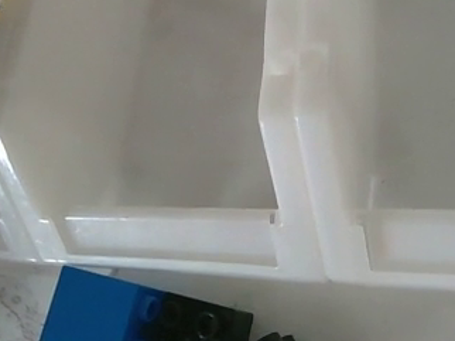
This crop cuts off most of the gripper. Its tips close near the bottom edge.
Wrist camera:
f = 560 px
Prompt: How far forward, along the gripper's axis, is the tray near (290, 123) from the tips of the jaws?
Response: 8.0 centimetres.

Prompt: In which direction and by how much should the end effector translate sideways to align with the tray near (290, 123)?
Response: 2.0 centimetres right.

